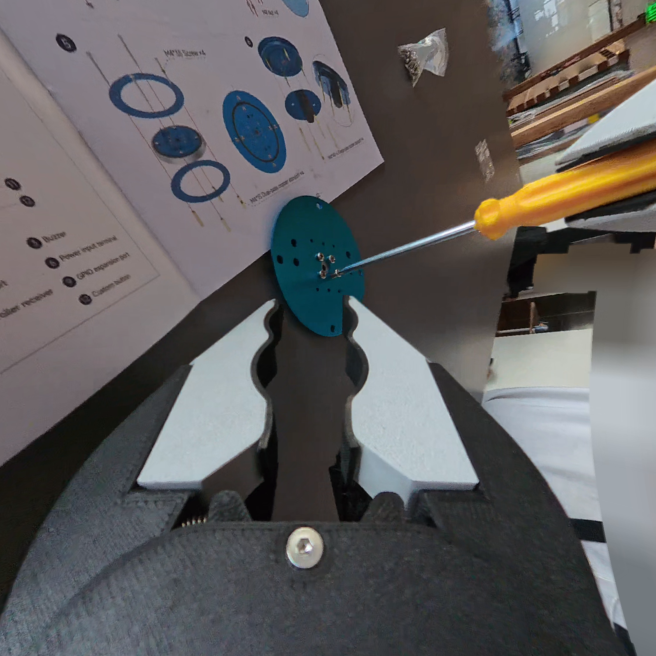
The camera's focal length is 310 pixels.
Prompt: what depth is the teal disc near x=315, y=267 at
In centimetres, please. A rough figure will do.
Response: About 17 cm.

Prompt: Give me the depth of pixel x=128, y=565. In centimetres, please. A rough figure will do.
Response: About 5 cm.

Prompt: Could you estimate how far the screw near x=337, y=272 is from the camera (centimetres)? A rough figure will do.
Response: About 18 cm.

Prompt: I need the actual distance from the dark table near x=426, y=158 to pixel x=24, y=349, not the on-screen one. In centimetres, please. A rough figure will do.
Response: About 38 cm.

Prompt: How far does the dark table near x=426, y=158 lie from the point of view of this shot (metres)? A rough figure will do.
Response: About 0.34 m.

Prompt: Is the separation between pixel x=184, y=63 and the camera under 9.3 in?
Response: Yes.

